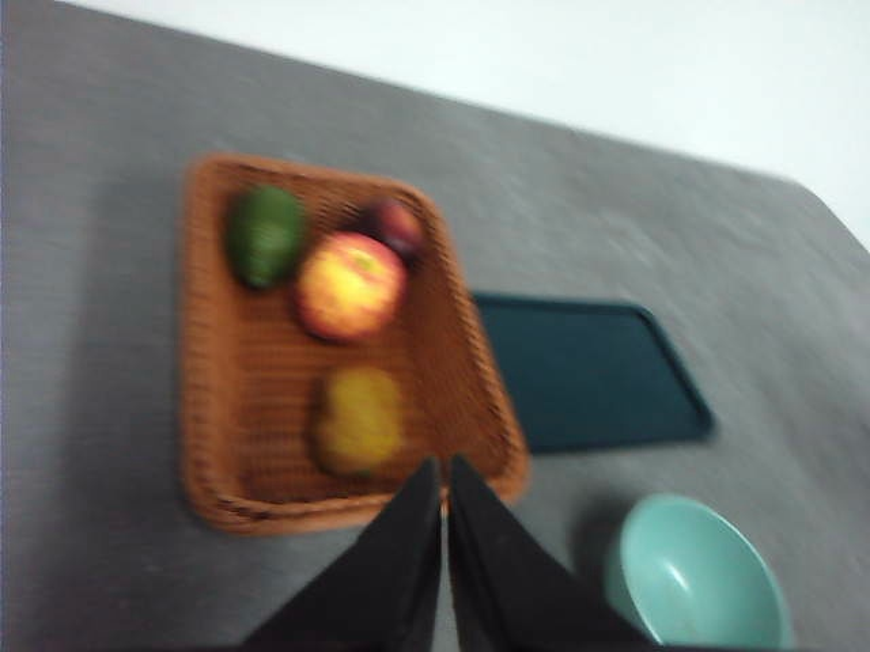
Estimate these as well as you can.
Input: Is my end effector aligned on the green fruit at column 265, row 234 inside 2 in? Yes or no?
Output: no
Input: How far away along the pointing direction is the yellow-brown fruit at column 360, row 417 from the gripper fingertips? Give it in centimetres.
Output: about 21.4 cm
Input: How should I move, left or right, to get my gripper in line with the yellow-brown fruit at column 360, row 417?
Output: left
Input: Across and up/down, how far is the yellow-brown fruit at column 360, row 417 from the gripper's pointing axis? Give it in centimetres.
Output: left 5.1 cm; down 10.5 cm
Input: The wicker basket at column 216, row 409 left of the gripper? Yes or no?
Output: yes
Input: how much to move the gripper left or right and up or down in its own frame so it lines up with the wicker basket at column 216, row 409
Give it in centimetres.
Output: left 12.4 cm; down 8.8 cm
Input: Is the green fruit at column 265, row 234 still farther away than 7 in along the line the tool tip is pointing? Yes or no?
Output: yes
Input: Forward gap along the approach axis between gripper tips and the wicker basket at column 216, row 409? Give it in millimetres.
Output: about 192 mm
